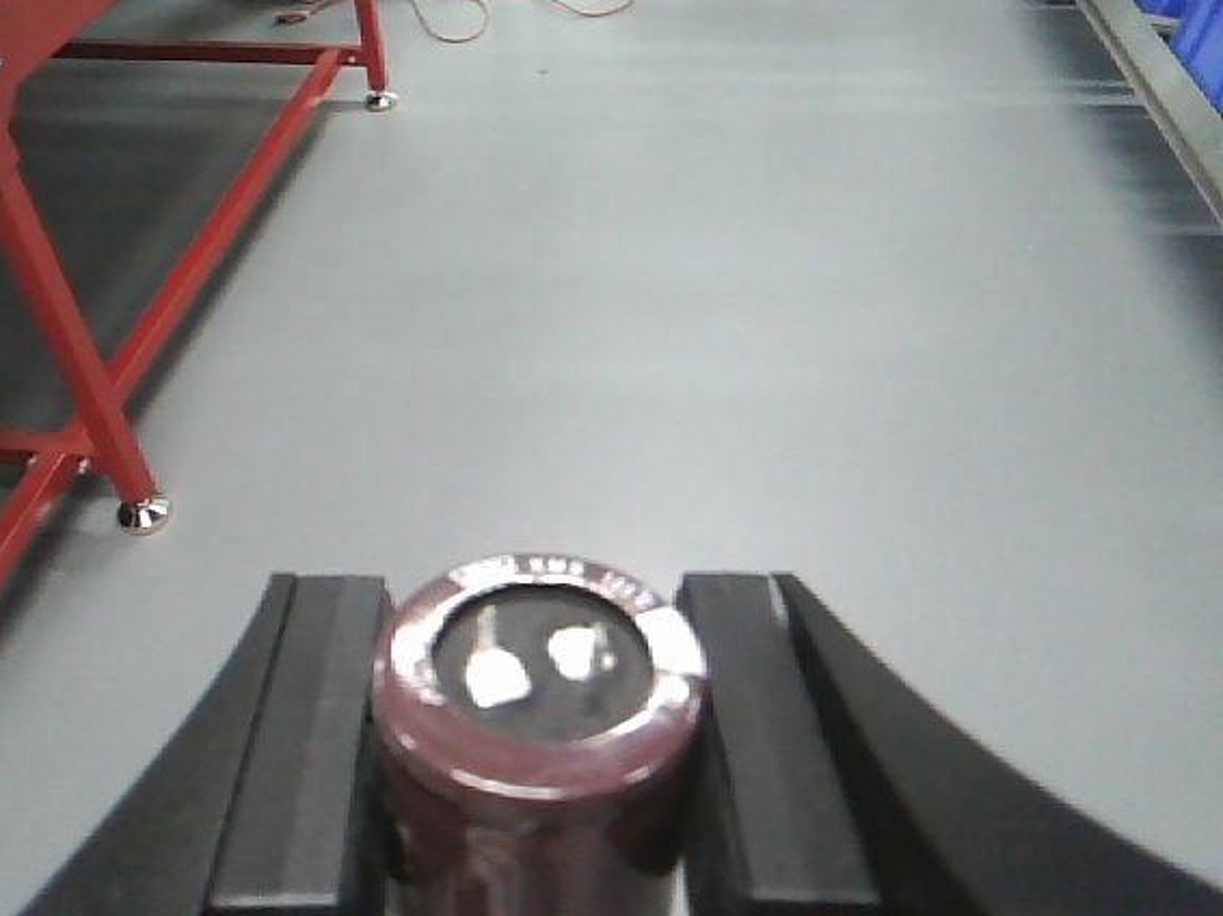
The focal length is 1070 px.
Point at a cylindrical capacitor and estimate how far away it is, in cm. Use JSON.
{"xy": [539, 679], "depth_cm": 10.0}
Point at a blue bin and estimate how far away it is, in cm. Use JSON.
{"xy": [1195, 42], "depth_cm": 176.4}
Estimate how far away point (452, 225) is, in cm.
215.5
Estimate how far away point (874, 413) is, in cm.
169.9
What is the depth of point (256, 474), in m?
1.650
